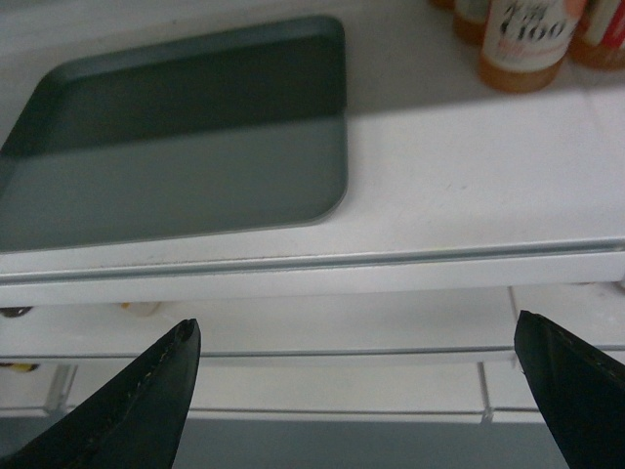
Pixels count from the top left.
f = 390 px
### Do you know how far the fingertips are from the tray at pixel x=187, y=147?
0.298 metres

